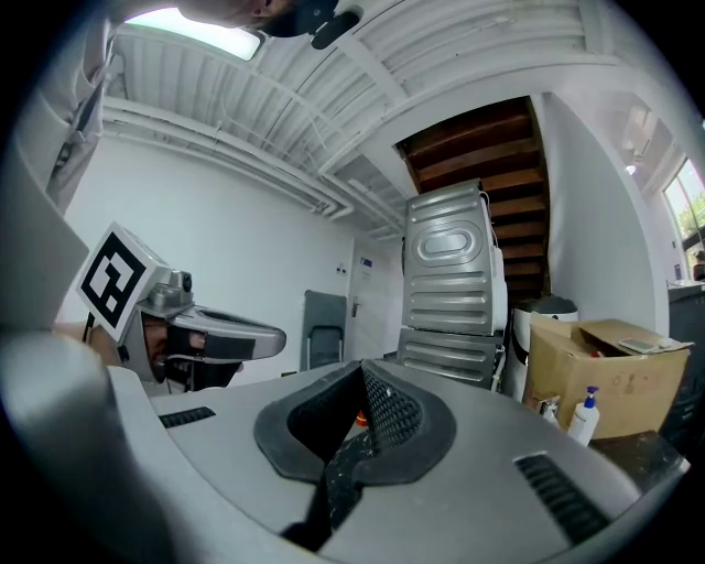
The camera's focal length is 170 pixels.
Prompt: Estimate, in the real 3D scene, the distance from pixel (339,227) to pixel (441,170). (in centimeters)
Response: My estimate is 159.6 centimeters.

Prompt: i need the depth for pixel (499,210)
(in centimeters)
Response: I'd estimate 125.6 centimeters.

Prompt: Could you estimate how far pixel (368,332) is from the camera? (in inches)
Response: 109.6 inches or so.

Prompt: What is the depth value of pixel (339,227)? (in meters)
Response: About 2.470 meters.

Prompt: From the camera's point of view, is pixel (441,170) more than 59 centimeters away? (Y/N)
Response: Y.

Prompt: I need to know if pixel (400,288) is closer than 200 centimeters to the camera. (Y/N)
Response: N.

